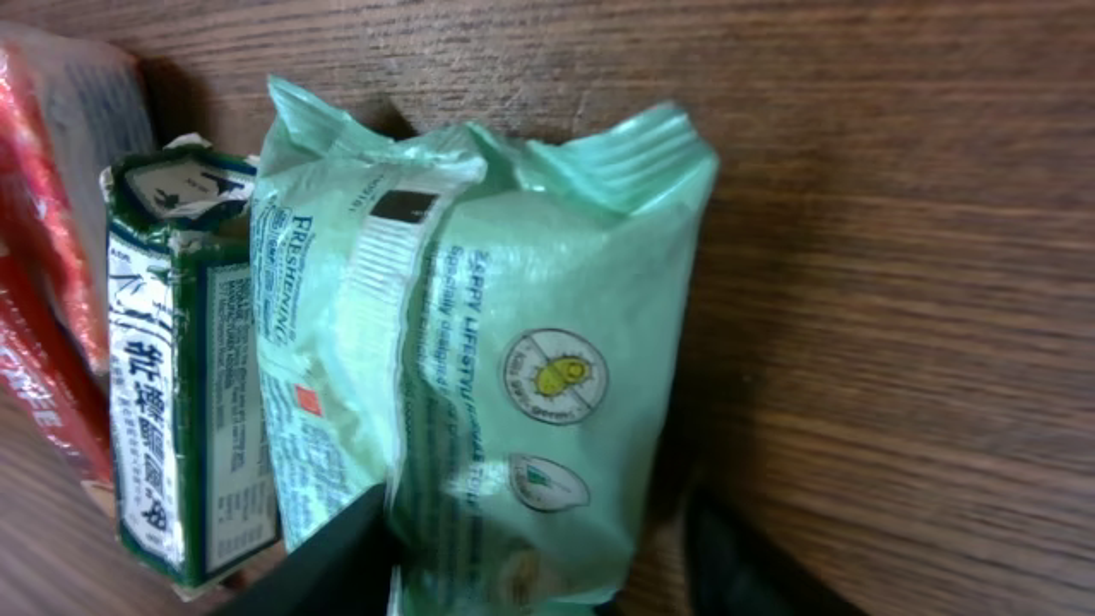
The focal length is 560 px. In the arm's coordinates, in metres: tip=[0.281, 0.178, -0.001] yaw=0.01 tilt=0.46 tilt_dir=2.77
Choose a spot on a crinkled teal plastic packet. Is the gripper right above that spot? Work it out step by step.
Crinkled teal plastic packet: at (485, 401)
Going straight down, the gripper lands at: (540, 510)
Gap right in the image: about -0.001 m
Gap up in the image: about 0.027 m
Image right, in the arm's axes = (cos(yaw), sin(yaw)) = (cos(0.01), sin(0.01)) = (1.000, 0.010)
Image up, in the arm's axes = (-sin(yaw), cos(yaw)) = (-0.010, 1.000)
Move = gap right * image right + gap up * image up = -0.001 * (1.000, 0.010) + 0.027 * (-0.010, 1.000) = (-0.001, 0.027) m
Goal = tip + move = (0.281, 0.178) + (-0.001, 0.027) = (0.280, 0.205) m
Length of the move = sqrt((-0.001)^2 + 0.027^2) = 0.027 m
Lined up (within 0.02 m)? 0.027 >= 0.02, so no
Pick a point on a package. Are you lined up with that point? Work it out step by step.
Package: at (74, 118)
Going straight down, the gripper lands at: (540, 510)
Gap right in the image: about -0.104 m
Gap up in the image: about 0.066 m
Image right, in the arm's axes = (cos(yaw), sin(yaw)) = (cos(0.01), sin(0.01)) = (1.000, 0.010)
Image up, in the arm's axes = (-sin(yaw), cos(yaw)) = (-0.010, 1.000)
Move = gap right * image right + gap up * image up = -0.104 * (1.000, 0.010) + 0.066 * (-0.010, 1.000) = (-0.105, 0.065) m
Goal = tip + move = (0.281, 0.178) + (-0.105, 0.065) = (0.176, 0.243) m
Length of the move = sqrt((-0.105)^2 + 0.065^2) = 0.123 m
Lined up (within 0.02 m)? 0.123 >= 0.02, so no
